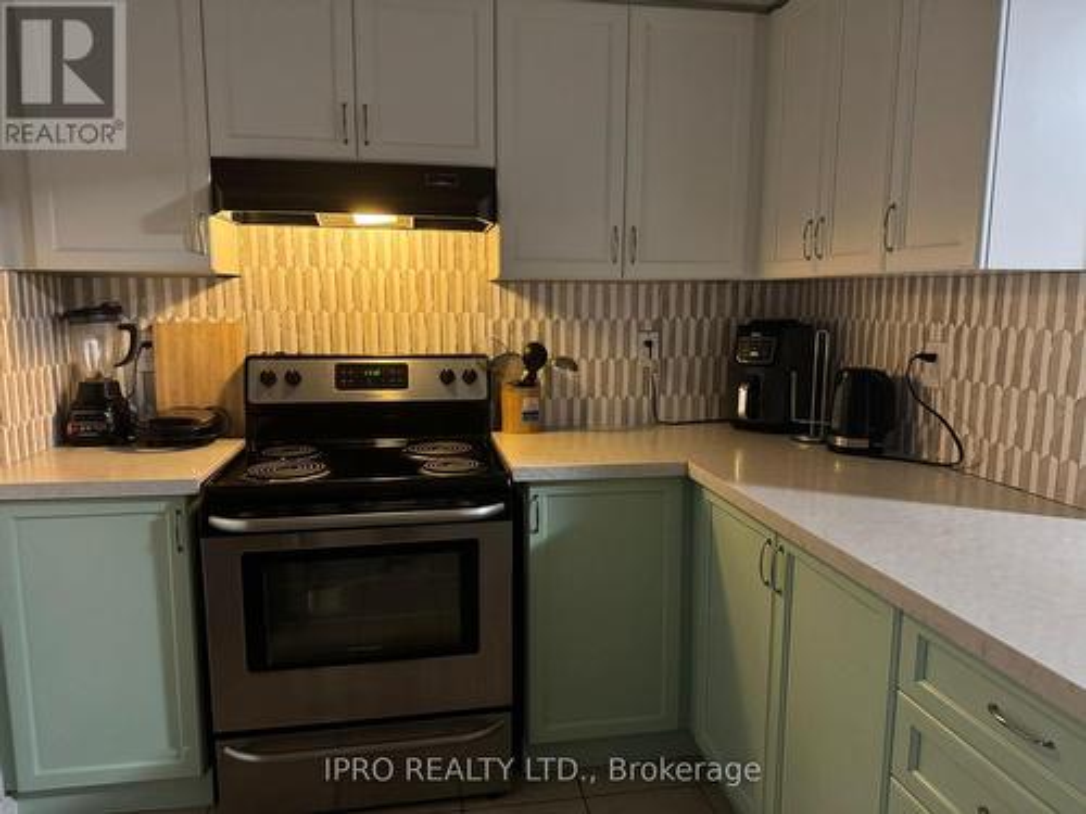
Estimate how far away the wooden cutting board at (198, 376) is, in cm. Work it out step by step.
Opposite edges: (230, 318), (230, 433)
Actual span ≈ 36.5 cm
Apparent span = 433 - 318 = 115 px
Focal length ≈ 740 px
Depth = focal length × actual span / apparent span = 740 × 36.5 / 115 = 234.9 cm
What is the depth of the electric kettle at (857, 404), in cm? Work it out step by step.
Opposite edges: (861, 366), (861, 453)
Actual span ≈ 24.6 cm
Apparent span = 453 - 366 = 87 px
Depth = focal length × actual span / apparent span = 740 × 24.6 / 87 = 209.2 cm
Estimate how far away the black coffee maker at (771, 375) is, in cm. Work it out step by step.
Opposite edges: (770, 318), (770, 432)
Actual span ≈ 36.8 cm
Apparent span = 432 - 318 = 114 px
Depth = focal length × actual span / apparent span = 740 × 36.8 / 114 = 238.9 cm
